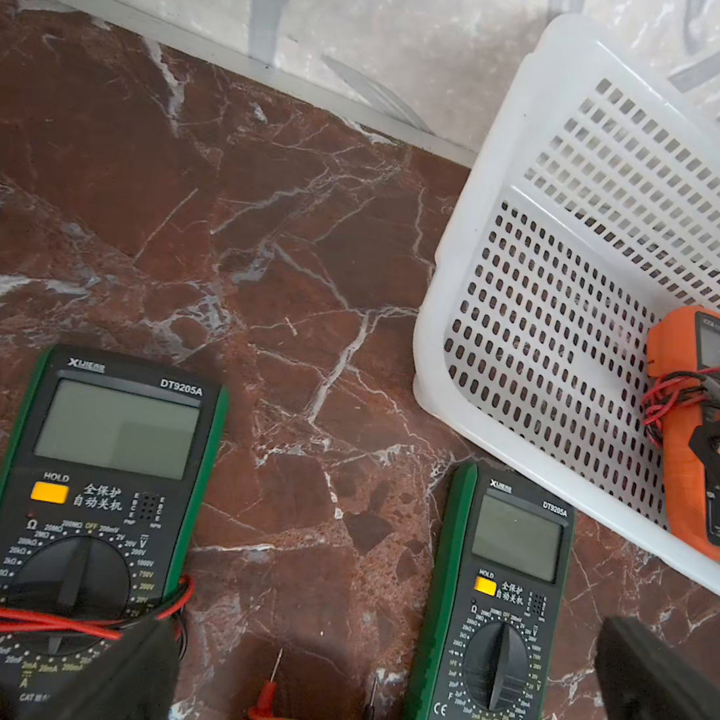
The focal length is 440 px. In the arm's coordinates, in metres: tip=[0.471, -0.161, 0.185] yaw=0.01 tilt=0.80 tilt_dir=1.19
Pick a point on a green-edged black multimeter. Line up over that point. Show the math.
Green-edged black multimeter: pixel (500, 575)
Going straight down, the gripper lands at: (277, 562)
Gap right in the picture ≈ 0.128 m
Gap up in the picture ≈ -0.009 m
Picture right, in the arm's axes = (cos(yaw), sin(yaw)) = (cos(0.01), sin(0.01)) = (1.000, 0.010)
Picture up, in the arm's axes = (-sin(yaw), cos(yaw)) = (-0.010, 1.000)
Move = gap right * picture right + gap up * picture up = 0.128 * (1.000, 0.010) + (-0.009) * (-0.010, 1.000) = (0.128, -0.008) m
New position = tip + move = (0.471, -0.161) + (0.128, -0.008) = (0.599, -0.169) m
Length of the move = sqrt(0.128^2 + (-0.008)^2) = 0.128 m
Lined up before the move (within 0.02 m)? 0.128 >= 0.02, so no
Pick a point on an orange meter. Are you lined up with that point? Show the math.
Orange meter: pixel (696, 340)
Going straight down, the gripper lands at: (277, 562)
Gap right in the picture ≈ 0.295 m
Gap up in the picture ≈ 0.142 m
Picture right, in the arm's axes = (cos(yaw), sin(yaw)) = (cos(0.01), sin(0.01)) = (1.000, 0.010)
Picture up, in the arm's axes = (-sin(yaw), cos(yaw)) = (-0.010, 1.000)
Move = gap right * picture right + gap up * picture up = 0.295 * (1.000, 0.010) + 0.142 * (-0.010, 1.000) = (0.294, 0.145) m
New position = tip + move = (0.471, -0.161) + (0.294, 0.145) = (0.765, -0.016) m
Length of the move = sqrt(0.294^2 + 0.145^2) = 0.328 m
Lined up (within 0.02 m)? 0.328 >= 0.02, so no
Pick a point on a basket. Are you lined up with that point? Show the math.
Basket: pixel (618, 214)
Going straight down, the gripper lands at: (277, 562)
Gap right in the picture ≈ 0.249 m
Gap up in the picture ≈ 0.241 m
Picture right, in the arm's axes = (cos(yaw), sin(yaw)) = (cos(0.01), sin(0.01)) = (1.000, 0.010)
Picture up, in the arm's axes = (-sin(yaw), cos(yaw)) = (-0.010, 1.000)
Move = gap right * picture right + gap up * picture up = 0.249 * (1.000, 0.010) + 0.241 * (-0.010, 1.000) = (0.247, 0.243) m
New position = tip + move = (0.471, -0.161) + (0.247, 0.243) = (0.718, 0.082) m
Length of the move = sqrt(0.247^2 + 0.243^2) = 0.346 m
Lined up (within 0.02 m)? 0.346 >= 0.02, so no
